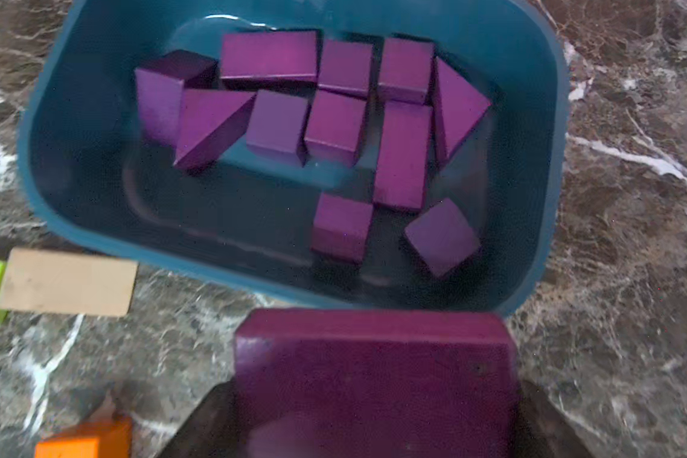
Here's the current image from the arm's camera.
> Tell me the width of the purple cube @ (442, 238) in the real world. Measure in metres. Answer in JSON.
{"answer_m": 0.029}
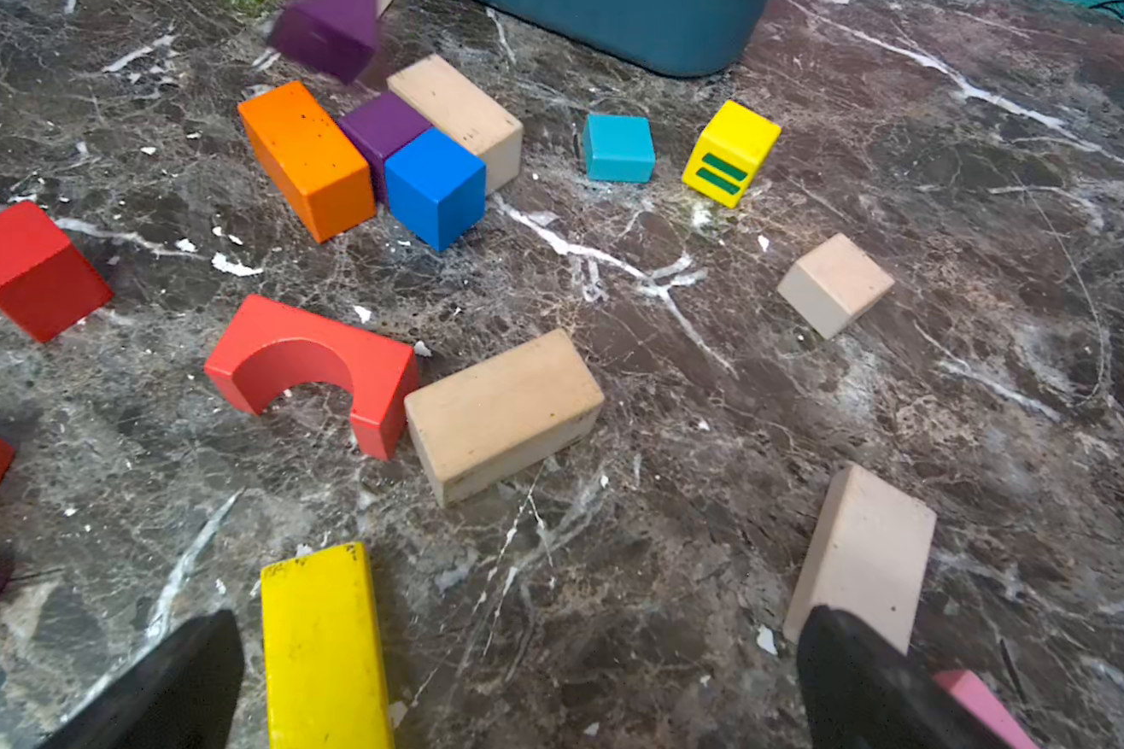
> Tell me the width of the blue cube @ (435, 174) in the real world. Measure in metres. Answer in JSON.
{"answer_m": 0.042}
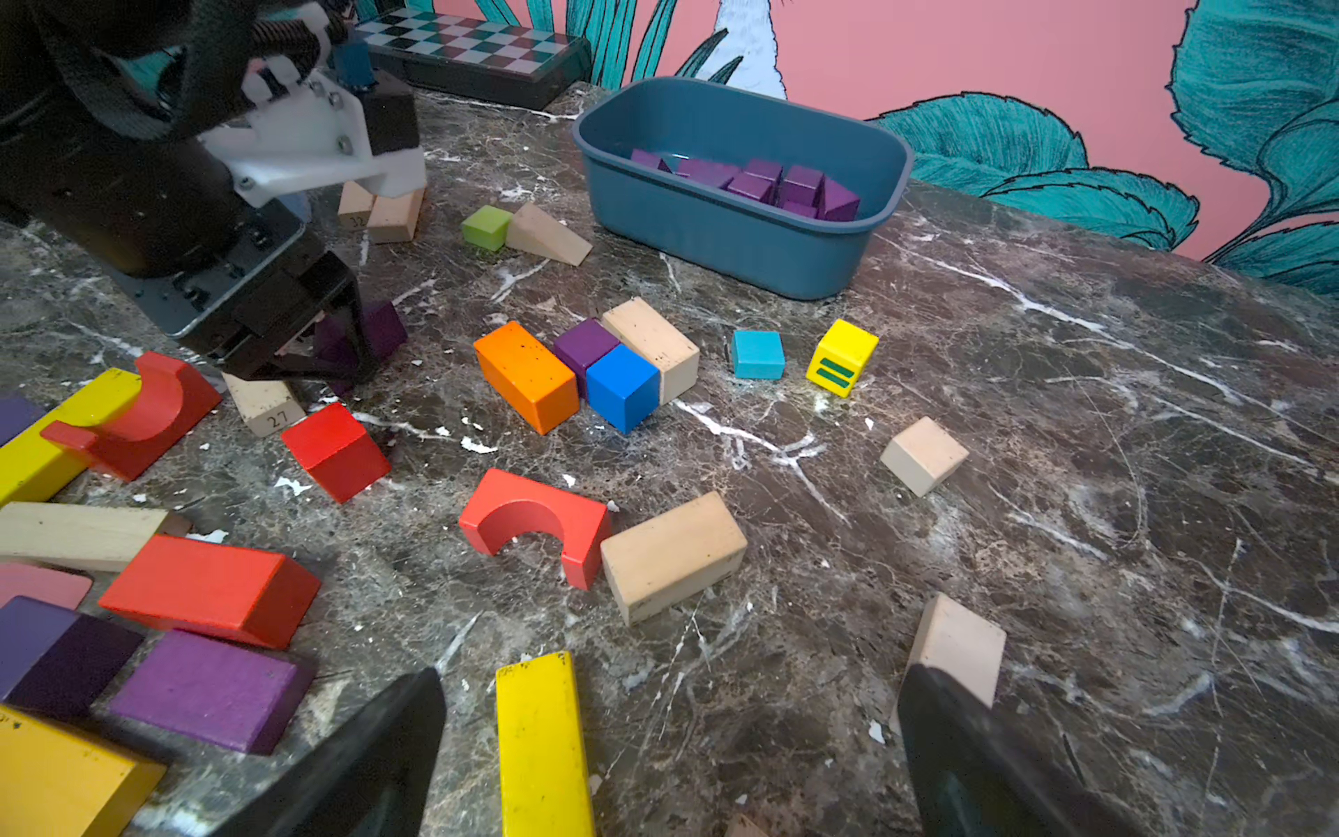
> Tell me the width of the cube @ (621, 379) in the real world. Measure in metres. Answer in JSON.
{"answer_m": 0.042}
